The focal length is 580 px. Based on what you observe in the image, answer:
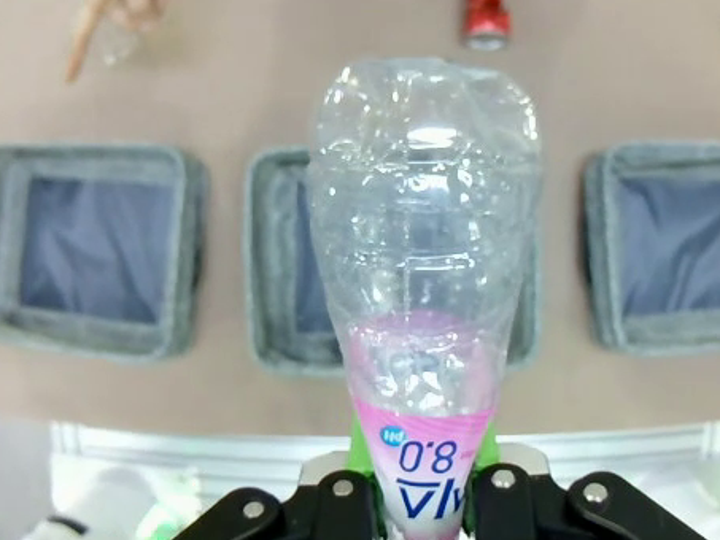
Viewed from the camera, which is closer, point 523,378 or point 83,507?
point 523,378

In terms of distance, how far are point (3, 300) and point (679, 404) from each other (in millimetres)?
842

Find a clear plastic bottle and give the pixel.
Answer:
(425, 224)

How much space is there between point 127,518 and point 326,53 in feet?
2.12

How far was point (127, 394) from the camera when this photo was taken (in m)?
0.65

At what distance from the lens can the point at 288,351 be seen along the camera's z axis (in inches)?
24.36

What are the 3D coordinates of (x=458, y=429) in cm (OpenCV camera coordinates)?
(1.7, 2.9, 10.1)

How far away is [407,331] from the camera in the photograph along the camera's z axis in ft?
0.33

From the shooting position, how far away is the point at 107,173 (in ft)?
2.09

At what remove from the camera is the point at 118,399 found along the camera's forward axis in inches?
25.51

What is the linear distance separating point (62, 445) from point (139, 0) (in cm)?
66.3

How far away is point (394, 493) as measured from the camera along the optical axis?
0.11m

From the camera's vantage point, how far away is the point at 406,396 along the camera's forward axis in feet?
0.33

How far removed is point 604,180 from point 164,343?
0.47 metres

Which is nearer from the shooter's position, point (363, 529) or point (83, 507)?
point (363, 529)

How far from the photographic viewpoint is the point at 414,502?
10.5cm

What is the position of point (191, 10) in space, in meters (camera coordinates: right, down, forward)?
(-0.209, -0.314, 0.641)

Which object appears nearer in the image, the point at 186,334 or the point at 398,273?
the point at 398,273
